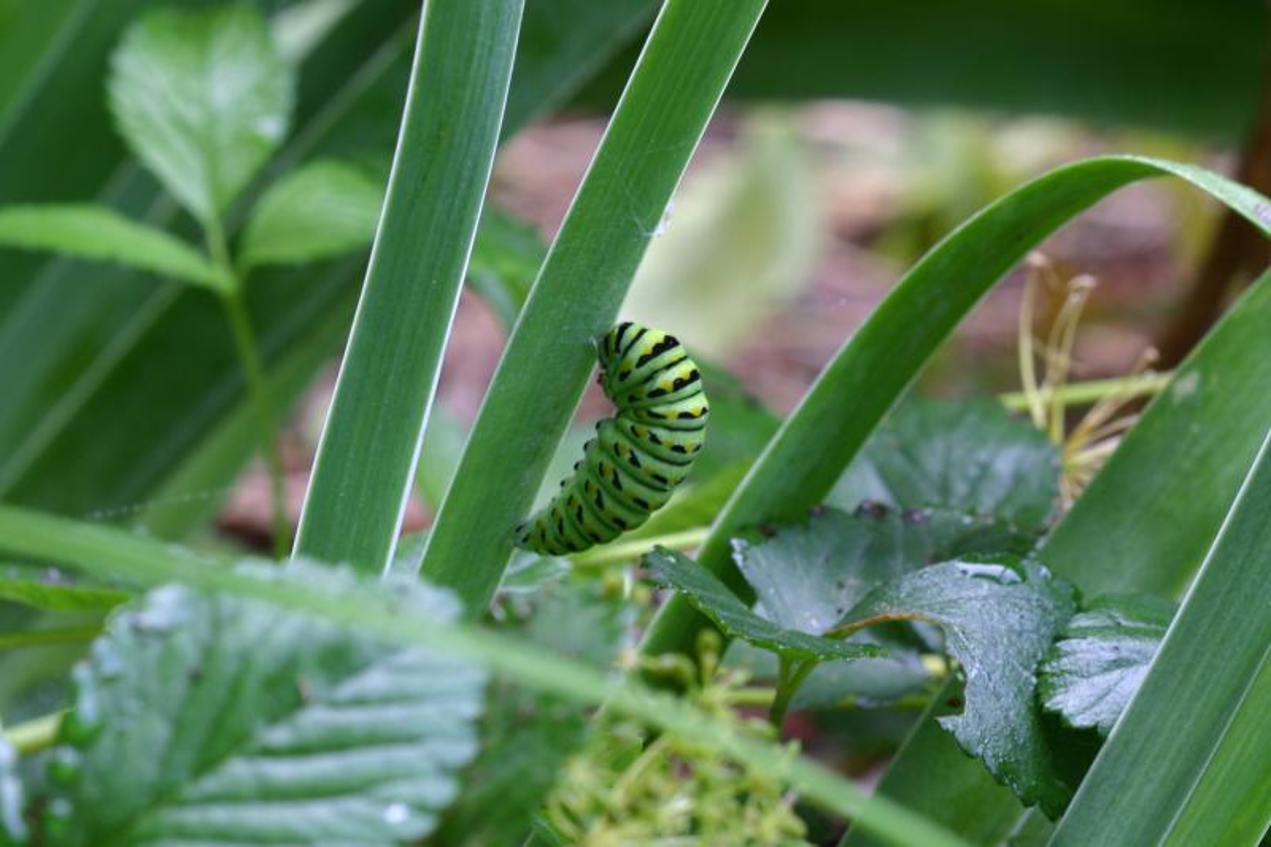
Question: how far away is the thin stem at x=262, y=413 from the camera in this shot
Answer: 40.3 centimetres.

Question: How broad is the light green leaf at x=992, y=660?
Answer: 2.2 centimetres.

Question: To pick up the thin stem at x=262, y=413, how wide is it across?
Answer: 0.3 centimetres.

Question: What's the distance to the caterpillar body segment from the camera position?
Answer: 29.8 centimetres.

